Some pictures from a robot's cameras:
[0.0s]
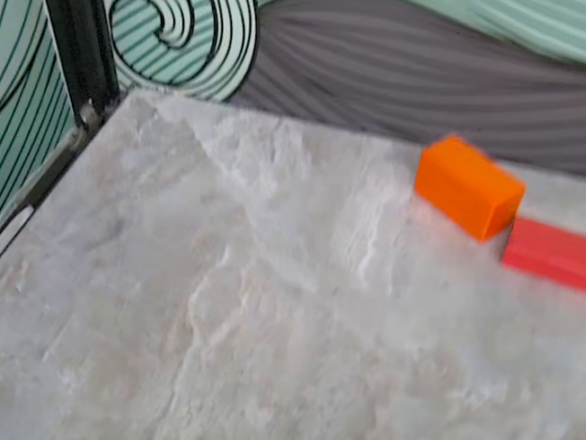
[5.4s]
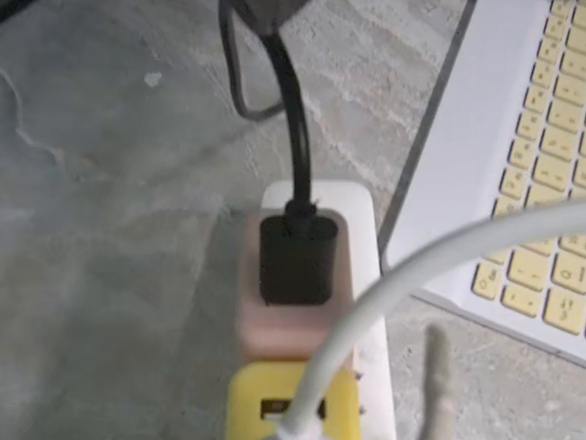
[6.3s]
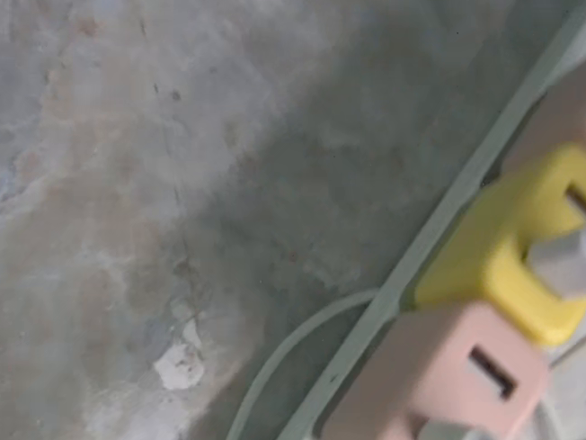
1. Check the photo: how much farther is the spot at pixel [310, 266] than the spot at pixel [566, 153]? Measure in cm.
5.2
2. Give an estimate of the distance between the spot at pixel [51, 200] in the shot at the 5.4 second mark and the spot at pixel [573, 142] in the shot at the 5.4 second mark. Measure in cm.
22.5
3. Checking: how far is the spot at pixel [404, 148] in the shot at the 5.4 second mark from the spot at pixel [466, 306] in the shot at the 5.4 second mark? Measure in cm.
7.7
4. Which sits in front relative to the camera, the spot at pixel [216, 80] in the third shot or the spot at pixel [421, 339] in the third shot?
spot at pixel [421, 339] in the third shot
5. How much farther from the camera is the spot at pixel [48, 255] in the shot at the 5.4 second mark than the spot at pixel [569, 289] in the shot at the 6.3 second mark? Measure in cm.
10.4
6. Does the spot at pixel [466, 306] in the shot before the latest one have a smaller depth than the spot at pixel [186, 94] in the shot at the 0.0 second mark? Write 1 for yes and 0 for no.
1
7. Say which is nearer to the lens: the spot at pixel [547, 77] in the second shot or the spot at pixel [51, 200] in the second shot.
spot at pixel [51, 200] in the second shot
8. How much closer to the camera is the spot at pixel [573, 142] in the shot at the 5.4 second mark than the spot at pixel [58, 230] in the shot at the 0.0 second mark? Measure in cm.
8.6
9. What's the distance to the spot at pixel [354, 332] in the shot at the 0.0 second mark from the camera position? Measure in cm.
32.1
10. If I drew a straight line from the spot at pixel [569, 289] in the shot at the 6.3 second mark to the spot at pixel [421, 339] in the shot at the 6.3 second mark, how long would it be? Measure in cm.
3.2
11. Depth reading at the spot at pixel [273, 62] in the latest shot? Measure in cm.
20.7
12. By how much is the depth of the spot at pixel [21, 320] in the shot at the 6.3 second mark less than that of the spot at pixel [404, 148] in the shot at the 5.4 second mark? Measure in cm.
10.6
